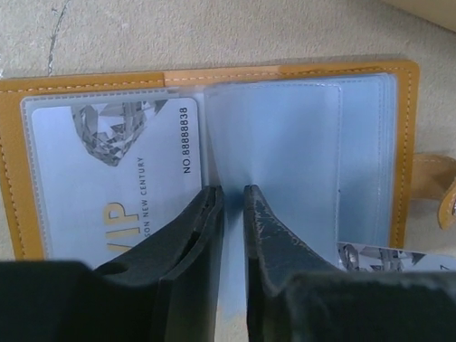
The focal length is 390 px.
Q1. For 'the gripper does not have the card seen at (115,163) on its ___ side' to be accurate in the camera view, which word goes in the blank, right or left?
(a) right
(b) left
A1. (a)

Q2. Were the card seen at (115,163) exchanged with an item placed at the very middle of the picture, in which direction, left or right, would the item be carried?
(a) right
(b) left
A2. (b)

